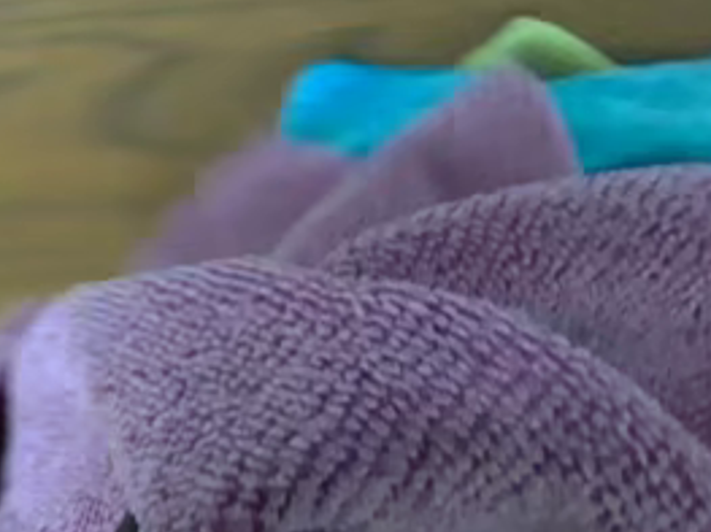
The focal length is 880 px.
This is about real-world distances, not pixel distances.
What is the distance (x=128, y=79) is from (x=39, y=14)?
2.13 inches

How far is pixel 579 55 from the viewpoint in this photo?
0.338m

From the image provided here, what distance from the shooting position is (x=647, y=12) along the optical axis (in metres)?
0.352

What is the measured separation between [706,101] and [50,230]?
0.240 meters

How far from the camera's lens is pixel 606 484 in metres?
0.085

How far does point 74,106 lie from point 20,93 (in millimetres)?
26

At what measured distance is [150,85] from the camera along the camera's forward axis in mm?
349

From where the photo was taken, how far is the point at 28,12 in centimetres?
35.9

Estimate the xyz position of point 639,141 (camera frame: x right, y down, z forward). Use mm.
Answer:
(90, -41, 307)

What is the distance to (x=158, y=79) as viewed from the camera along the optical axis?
0.350 m

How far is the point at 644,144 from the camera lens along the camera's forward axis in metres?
0.306

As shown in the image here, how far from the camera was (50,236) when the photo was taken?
0.333m

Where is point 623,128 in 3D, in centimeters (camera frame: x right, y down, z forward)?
(8.6, -4.6, 30.9)

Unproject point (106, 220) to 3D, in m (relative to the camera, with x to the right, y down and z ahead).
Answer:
(-0.098, -0.018, 0.334)

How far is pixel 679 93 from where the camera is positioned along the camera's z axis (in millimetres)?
319
